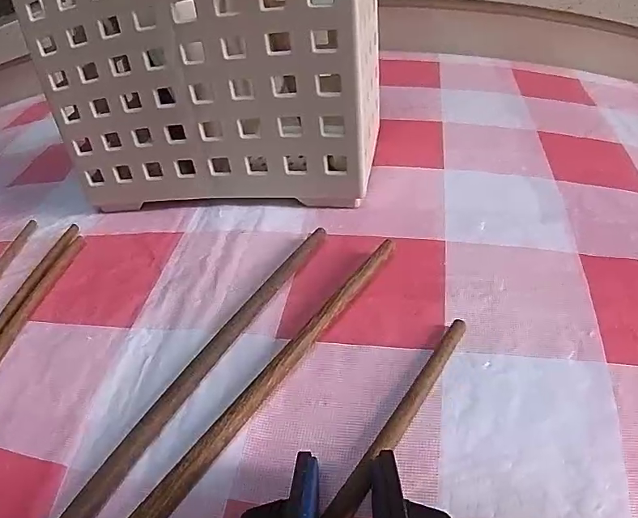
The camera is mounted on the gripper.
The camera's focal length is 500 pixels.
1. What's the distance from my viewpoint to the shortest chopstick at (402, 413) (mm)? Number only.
137
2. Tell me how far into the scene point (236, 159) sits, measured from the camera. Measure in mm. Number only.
211
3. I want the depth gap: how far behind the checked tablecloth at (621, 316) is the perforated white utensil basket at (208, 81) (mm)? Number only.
28
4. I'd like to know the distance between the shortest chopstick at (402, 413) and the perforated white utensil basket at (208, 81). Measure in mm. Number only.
143
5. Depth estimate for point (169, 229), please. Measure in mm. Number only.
224
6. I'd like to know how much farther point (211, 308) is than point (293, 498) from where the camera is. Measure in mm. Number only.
84
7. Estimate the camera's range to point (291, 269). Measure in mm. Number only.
189
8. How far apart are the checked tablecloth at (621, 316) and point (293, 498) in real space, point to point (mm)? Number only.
137
